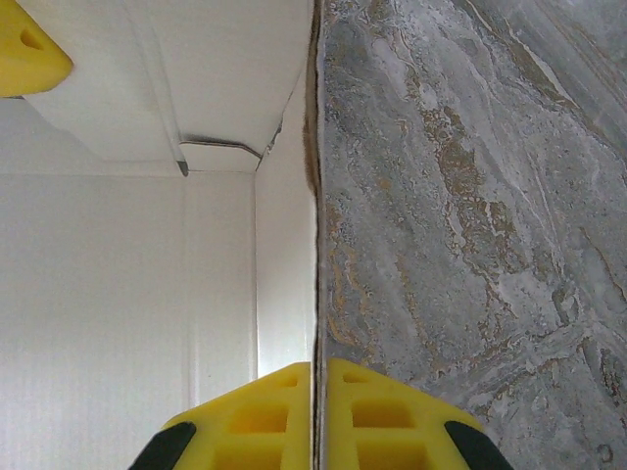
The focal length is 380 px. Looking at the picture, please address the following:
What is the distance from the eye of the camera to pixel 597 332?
0.261 meters

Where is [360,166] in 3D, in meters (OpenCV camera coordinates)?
(0.027, -0.042, 0.232)

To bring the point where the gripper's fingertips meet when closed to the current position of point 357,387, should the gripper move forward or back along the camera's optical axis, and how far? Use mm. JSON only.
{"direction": "back", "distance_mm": 18}

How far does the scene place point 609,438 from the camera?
10.18 inches

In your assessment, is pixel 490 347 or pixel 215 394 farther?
pixel 490 347

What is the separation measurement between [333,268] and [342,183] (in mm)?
51

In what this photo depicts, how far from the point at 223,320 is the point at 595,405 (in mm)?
255

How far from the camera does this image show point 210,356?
206 mm

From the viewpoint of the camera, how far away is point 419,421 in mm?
63

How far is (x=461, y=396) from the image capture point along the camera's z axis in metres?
0.238

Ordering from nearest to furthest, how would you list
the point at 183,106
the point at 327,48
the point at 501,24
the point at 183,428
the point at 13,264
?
the point at 183,428, the point at 183,106, the point at 13,264, the point at 327,48, the point at 501,24

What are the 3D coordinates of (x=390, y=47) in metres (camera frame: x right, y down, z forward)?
(0.048, -0.119, 0.240)

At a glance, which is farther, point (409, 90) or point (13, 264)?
point (409, 90)

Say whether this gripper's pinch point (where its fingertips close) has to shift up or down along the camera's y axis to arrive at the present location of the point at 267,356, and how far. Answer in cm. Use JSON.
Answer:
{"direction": "down", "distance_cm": 2.5}

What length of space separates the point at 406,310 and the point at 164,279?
0.463ft

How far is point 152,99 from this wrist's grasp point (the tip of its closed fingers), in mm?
109

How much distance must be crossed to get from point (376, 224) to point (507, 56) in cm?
15.0

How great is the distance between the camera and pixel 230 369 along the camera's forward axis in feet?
0.679

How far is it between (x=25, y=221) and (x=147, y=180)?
0.208 feet

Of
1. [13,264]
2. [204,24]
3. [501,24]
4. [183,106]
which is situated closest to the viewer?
[204,24]

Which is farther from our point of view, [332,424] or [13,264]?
[13,264]

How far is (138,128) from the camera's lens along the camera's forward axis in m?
0.158

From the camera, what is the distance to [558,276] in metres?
0.257

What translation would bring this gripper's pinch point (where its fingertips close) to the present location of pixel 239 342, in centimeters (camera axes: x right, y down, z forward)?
(-4.2, 2.3, 11.5)

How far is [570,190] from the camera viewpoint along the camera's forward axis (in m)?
0.262

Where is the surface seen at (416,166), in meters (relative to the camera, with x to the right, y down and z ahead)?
(0.064, -0.043, 0.240)
